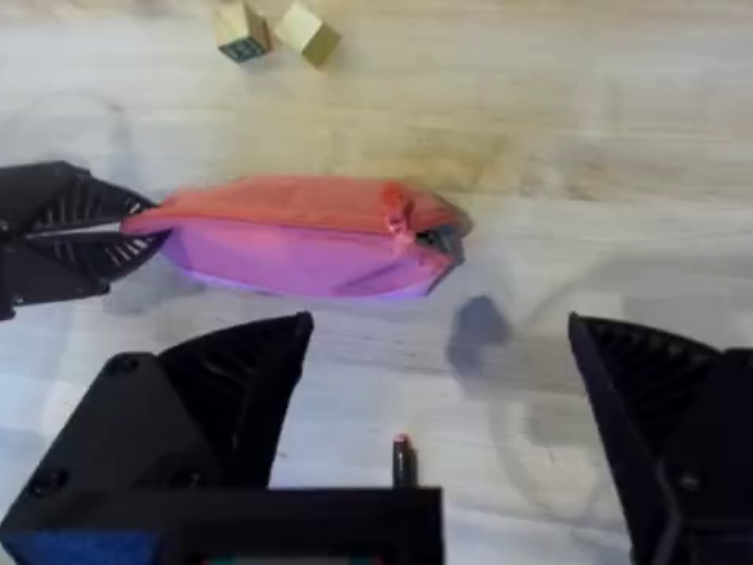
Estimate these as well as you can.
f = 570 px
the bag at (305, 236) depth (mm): 358
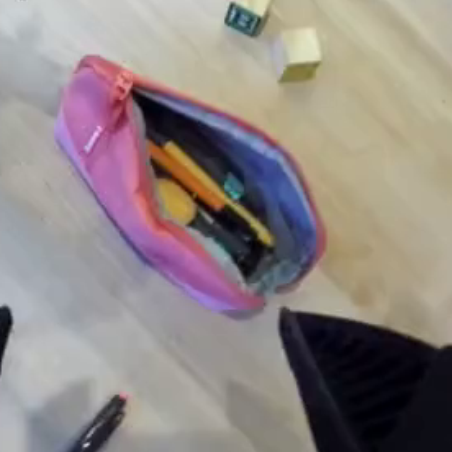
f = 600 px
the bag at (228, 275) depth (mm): 391
